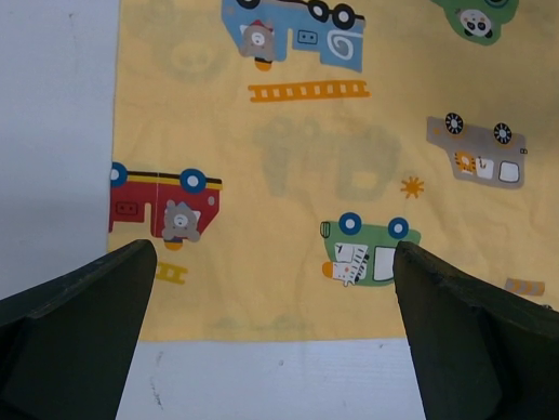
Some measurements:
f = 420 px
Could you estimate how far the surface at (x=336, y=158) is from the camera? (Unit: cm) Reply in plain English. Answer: Roughly 32.7 centimeters from the viewpoint.
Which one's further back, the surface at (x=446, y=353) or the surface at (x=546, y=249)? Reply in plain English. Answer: The surface at (x=546, y=249) is deeper.
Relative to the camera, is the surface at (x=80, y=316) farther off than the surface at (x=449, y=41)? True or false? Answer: false
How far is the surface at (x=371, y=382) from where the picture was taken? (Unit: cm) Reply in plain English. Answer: Roughly 35.0 centimeters.
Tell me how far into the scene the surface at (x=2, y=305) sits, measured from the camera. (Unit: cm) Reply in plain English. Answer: 9.0 centimeters or so.
